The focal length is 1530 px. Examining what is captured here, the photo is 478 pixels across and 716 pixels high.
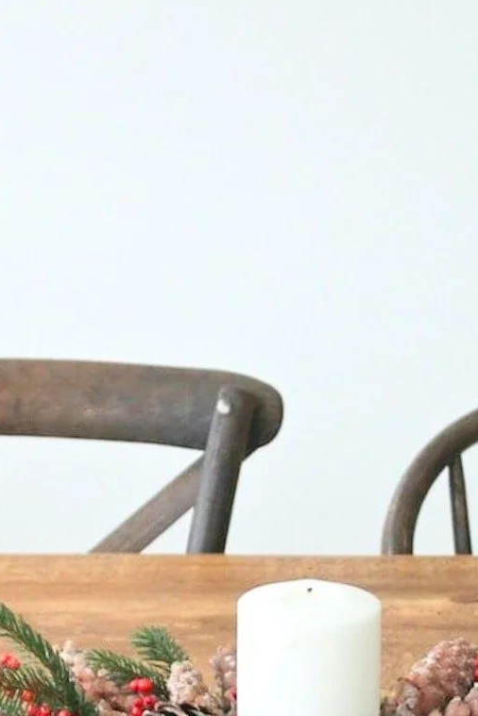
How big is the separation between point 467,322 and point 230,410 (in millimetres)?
1318

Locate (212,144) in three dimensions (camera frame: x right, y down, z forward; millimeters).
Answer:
(-44, -354, 2608)

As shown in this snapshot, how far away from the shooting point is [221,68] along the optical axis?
2.59 m

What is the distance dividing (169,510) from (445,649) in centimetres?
72

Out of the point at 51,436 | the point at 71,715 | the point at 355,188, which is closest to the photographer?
the point at 71,715

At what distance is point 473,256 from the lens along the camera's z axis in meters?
2.60

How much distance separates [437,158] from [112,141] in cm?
54

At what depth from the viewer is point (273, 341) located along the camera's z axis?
2.64 metres

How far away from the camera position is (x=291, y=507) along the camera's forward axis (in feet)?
8.73

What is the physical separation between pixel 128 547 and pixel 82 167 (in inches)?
53.8

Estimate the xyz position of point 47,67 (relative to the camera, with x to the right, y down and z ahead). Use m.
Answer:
(-0.32, -0.48, 2.61)

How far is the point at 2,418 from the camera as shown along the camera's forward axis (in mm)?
1465

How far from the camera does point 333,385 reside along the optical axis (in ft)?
8.67

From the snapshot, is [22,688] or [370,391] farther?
[370,391]

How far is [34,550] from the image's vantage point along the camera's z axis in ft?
8.98

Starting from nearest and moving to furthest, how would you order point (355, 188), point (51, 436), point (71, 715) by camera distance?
point (71, 715) < point (51, 436) < point (355, 188)

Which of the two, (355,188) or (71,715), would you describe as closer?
(71,715)

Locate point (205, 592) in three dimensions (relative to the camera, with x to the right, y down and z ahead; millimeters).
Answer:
(-25, 171, 1109)

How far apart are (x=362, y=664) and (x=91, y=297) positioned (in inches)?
82.4

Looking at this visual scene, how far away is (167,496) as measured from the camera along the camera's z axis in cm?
138

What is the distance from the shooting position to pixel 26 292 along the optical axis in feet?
8.72

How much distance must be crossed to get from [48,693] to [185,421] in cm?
77

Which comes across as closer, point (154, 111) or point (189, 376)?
point (189, 376)
